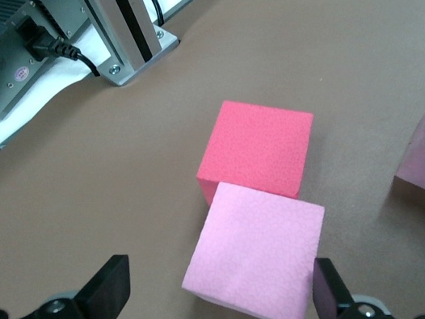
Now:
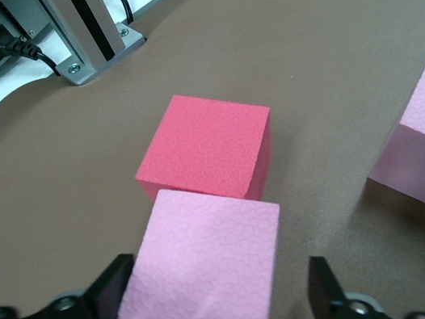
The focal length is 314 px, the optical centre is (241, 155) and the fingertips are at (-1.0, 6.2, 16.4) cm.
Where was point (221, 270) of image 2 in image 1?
[270, 258]
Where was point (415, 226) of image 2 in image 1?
out of view
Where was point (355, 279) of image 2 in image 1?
[385, 267]
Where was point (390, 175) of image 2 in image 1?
[417, 175]
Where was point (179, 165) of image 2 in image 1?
[235, 165]
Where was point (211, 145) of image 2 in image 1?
[262, 148]
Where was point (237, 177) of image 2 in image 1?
[288, 177]
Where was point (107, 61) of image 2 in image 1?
[146, 63]
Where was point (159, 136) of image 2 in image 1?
[214, 139]
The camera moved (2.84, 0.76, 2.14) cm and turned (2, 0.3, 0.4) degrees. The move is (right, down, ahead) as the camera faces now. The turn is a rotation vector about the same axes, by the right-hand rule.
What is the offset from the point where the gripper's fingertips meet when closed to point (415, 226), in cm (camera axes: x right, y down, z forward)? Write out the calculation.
In image 1: out of view, so can't triangulate
Depth ≈ 19.4 cm
Right of the camera ≈ 10.9 cm
Down from the camera ≈ 4.4 cm
From the fingertips = (right, down, depth) - fingertips = (10.9, 4.4, 19.4) - (-1.0, 6.2, 16.4) = (11.9, -1.8, 3.0) cm
Is that point where the fingertips would close? no
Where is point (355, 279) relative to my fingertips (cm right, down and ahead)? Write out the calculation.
In image 1: (385, 267)
Lens distortion: small
Without the rotation = (385, 267) rotated by (-2, -0.3, -0.4) degrees = (386, 278)
Disparity in x = 386 - 355 = 31 px
Pixels from centre = 386 - 241 = 145 px
Depth = (focal length × move right - pixels from centre × move ahead) / disparity = (314 × 2.84 - 145 × 2.14) / 31 = (891.76 - 310.3) / 31 = 581.46 / 31 = 18.8 cm
Right of the camera = (x - centre x) × depth / focal length = (355 - 241) × 18.8 / 314 = 6.8 cm
Down from the camera = (y - centre y) × depth / focal length = (279 - 155) × 18.8 / 314 = 7.4 cm
From the fingertips = (right, down, depth) - fingertips = (6.8, 7.4, 18.8) - (-1.0, 6.2, 16.4) = (7.8, 1.2, 2.4) cm
Is that point where the fingertips would close? no
